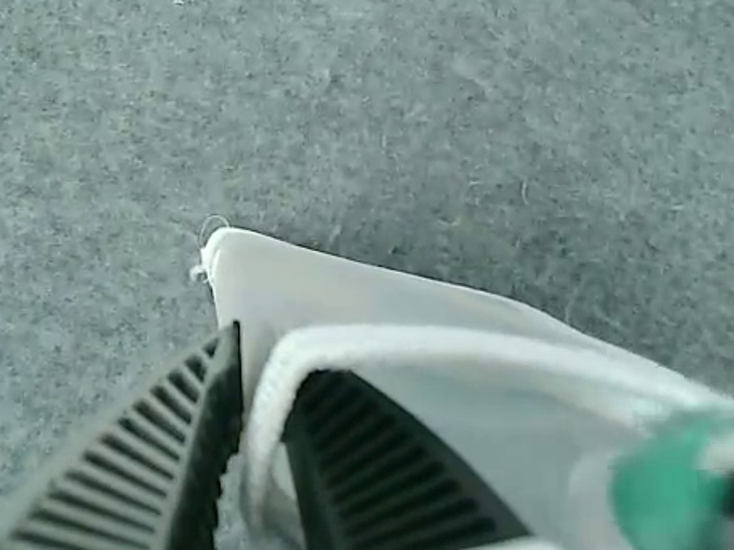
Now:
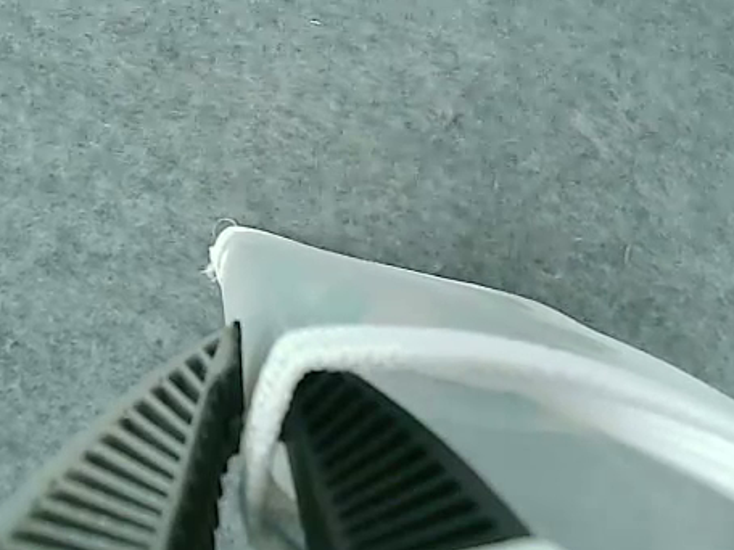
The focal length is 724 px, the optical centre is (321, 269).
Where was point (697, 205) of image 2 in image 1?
[594, 137]
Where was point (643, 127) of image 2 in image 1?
[531, 68]
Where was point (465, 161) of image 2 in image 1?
[356, 127]
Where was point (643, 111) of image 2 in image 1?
[529, 52]
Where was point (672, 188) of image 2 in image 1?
[566, 125]
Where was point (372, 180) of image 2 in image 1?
[263, 159]
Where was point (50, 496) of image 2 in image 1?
on the gripper
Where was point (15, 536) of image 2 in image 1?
on the gripper
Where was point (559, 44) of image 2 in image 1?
out of view
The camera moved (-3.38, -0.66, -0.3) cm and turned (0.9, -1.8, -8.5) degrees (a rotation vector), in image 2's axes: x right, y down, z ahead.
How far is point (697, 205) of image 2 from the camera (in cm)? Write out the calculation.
Match in image 1: (594, 137)
Lens distortion: small
With the camera's turn undone = (594, 137) rotated by (-0.9, 1.8, 8.5) degrees = (636, 191)
Disparity in x = 636 - 697 = -61 px
Pixels from centre = 636 - 321 = 315 px
Depth = (focal length × move right - pixels from centre × move ahead) / disparity = (724 × (-3.38) - 315 × (-0.3)) / (-61) = (-2447.12 - (-94.5)) / (-61) = -2352.62 / (-61) = 38.6 cm
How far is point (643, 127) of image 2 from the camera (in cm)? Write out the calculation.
Match in image 1: (531, 68)
Lens distortion: small
With the camera's turn undone = (531, 68) rotated by (-0.9, 1.8, 8.5) degrees = (582, 113)
Disparity in x = 582 - 643 = -61 px
Pixels from centre = 582 - 321 = 261 px
Depth = (focal length × move right - pixels from centre × move ahead) / disparity = (724 × (-3.38) - 261 × (-0.3)) / (-61) = (-2447.12 - (-78.3)) / (-61) = -2368.82 / (-61) = 38.8 cm
